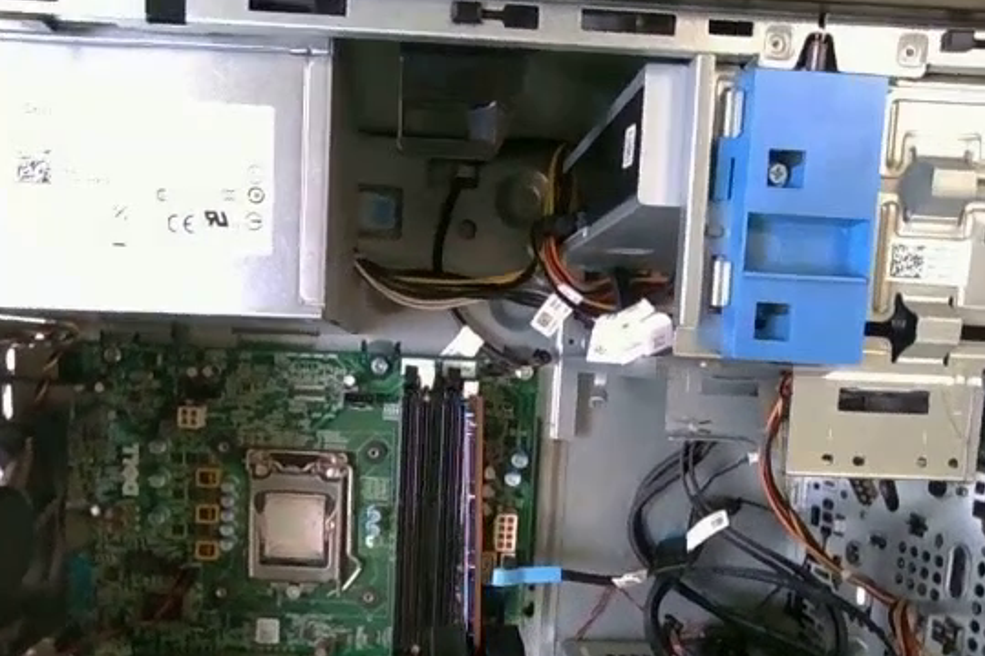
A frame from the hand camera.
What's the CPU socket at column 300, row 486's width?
4.8 cm
